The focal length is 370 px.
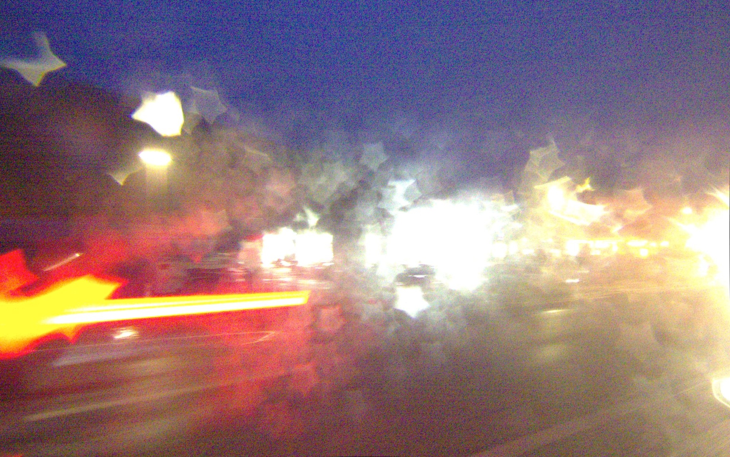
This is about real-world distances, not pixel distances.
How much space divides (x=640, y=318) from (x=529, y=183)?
4180 centimetres

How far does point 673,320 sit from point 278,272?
23.4 feet

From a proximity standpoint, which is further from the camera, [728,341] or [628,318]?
[628,318]

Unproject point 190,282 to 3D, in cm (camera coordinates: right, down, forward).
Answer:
(-119, 33, 251)

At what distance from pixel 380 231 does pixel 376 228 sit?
82 centimetres

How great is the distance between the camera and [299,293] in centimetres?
284

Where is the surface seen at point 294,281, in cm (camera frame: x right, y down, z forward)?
(-56, 37, 288)

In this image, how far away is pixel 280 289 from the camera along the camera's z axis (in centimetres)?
282

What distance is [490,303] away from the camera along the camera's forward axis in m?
7.54

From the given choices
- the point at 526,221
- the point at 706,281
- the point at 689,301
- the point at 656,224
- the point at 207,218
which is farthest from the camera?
the point at 656,224

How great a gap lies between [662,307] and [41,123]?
81.5 m

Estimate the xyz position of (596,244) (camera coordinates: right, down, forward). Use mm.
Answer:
(30222, 1663, 49383)

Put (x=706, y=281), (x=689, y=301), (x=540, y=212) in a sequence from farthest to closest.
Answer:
(x=540, y=212)
(x=706, y=281)
(x=689, y=301)

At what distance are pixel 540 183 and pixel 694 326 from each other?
4354cm

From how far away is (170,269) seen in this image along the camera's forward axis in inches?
98.3

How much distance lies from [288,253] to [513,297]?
635 cm

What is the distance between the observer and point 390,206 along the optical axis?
106 feet

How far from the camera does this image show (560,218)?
4445cm

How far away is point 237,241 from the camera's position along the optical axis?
2.81m

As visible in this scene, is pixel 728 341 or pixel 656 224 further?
pixel 656 224

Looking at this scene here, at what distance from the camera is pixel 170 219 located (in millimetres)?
2779

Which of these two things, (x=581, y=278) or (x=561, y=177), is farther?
(x=561, y=177)

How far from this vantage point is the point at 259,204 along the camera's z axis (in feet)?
84.9
